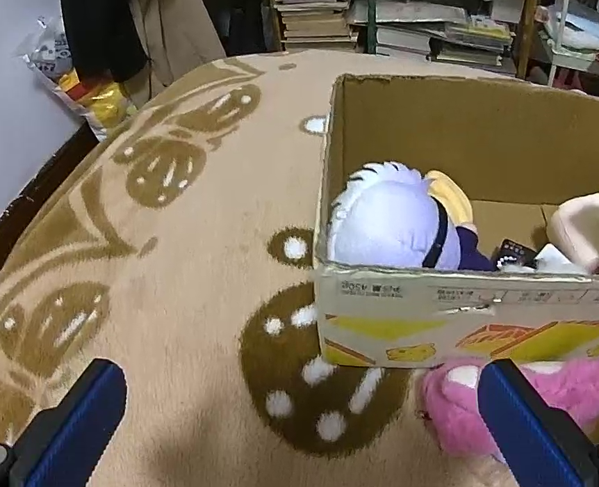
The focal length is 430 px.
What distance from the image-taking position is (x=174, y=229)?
344mm

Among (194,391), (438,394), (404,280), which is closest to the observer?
(404,280)

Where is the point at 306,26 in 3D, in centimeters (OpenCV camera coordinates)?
(1.6, -56.1, 101.4)

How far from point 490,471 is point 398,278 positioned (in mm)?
141

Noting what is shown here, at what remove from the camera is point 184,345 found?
0.271m

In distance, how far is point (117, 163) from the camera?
41.5 centimetres

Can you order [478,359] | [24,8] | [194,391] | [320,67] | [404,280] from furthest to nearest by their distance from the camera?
[24,8], [320,67], [194,391], [478,359], [404,280]

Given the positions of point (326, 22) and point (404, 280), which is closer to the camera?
point (404, 280)

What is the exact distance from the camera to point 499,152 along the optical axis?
0.275 m

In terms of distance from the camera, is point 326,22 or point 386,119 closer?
point 386,119

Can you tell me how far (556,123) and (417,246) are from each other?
160mm

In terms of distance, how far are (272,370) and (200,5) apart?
3.274 feet

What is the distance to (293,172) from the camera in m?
0.362

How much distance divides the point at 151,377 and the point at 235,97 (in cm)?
32.6

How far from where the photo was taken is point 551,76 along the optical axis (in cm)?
82.4

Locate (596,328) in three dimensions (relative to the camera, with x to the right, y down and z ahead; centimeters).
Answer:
(15.8, 4.5, 18.6)

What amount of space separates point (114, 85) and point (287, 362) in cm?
100.0

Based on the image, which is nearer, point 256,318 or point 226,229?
point 256,318

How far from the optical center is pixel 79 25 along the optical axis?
0.831 metres

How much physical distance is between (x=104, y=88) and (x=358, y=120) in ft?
3.137

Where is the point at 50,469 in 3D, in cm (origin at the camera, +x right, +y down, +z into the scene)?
(-4.8, 4.4, 6.4)

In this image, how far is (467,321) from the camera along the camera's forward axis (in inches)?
7.38

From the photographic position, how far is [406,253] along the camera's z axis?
188mm
